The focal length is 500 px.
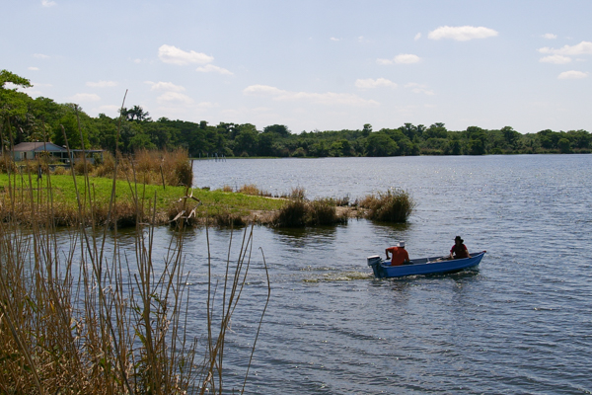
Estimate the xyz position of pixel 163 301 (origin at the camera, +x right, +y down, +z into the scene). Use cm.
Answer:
(-108, 85, 411)

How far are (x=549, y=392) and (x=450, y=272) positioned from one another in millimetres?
8928

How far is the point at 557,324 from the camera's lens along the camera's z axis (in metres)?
13.0

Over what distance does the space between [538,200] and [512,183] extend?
76.2 feet

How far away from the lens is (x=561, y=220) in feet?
106

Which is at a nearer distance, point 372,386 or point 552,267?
point 372,386

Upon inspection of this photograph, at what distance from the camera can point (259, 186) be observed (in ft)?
190

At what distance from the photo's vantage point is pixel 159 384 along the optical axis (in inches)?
131

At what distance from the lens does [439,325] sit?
12875 millimetres

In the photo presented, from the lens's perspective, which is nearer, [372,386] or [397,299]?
[372,386]

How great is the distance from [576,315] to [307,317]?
7.37 metres

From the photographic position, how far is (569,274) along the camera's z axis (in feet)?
60.3

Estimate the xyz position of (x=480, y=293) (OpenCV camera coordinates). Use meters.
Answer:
(5.79, 3.03, 15.89)

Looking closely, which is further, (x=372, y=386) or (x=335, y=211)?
(x=335, y=211)

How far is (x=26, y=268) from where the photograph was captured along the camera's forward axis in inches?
595

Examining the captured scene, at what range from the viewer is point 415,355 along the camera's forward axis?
1098cm

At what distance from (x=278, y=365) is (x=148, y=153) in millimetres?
31976

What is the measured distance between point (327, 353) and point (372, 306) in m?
3.68

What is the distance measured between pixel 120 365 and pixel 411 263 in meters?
16.4

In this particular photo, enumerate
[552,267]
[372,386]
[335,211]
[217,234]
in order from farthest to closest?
[335,211], [217,234], [552,267], [372,386]

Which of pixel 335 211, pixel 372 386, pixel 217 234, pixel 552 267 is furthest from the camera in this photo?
pixel 335 211

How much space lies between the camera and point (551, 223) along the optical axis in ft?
101

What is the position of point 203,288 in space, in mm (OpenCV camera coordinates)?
(-2820, 2790, 15430)
